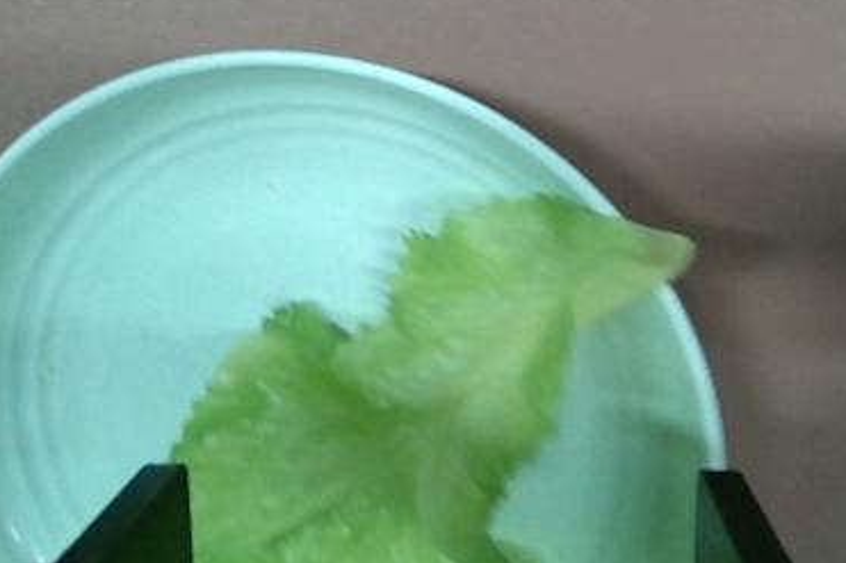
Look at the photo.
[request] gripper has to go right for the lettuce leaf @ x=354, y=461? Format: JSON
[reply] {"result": false}
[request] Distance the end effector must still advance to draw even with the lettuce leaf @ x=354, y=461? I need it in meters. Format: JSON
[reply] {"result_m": 0.046}
